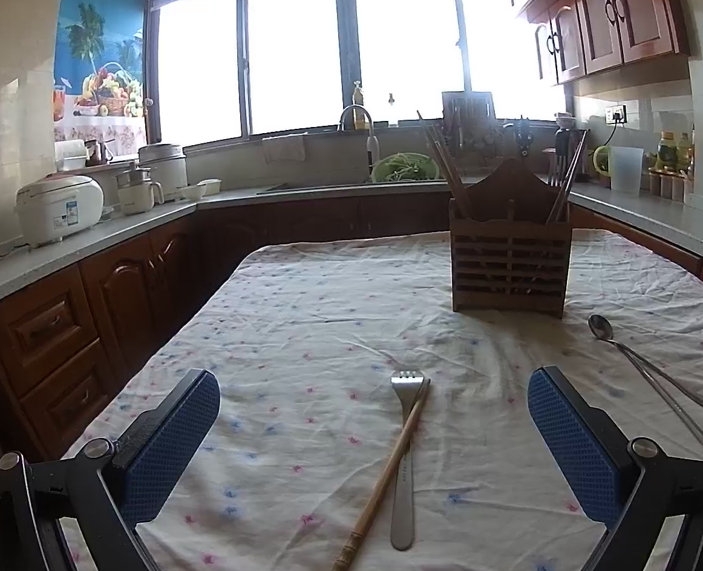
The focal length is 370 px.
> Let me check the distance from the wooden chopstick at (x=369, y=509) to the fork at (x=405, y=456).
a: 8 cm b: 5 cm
b
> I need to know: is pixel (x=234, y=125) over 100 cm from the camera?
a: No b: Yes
b
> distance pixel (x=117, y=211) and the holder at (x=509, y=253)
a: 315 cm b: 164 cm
b
